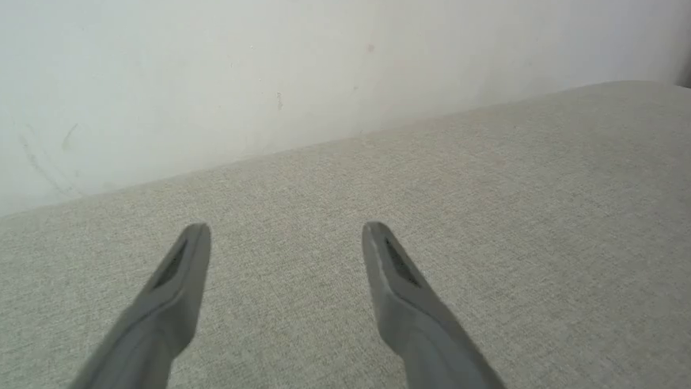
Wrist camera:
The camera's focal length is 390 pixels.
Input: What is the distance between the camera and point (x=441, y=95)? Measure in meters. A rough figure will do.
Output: Looks like 0.58 m.
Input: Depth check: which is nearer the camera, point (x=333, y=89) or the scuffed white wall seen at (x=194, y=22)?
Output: Pretty sure it's the scuffed white wall seen at (x=194, y=22).
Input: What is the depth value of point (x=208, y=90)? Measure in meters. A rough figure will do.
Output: It's about 0.40 m away.
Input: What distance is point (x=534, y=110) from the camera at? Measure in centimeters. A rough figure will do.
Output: It's roughly 41 cm from the lens.
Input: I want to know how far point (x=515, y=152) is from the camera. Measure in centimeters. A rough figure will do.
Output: Roughly 32 cm from the viewpoint.
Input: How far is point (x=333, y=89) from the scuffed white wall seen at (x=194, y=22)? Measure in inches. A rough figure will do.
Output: ~7 in
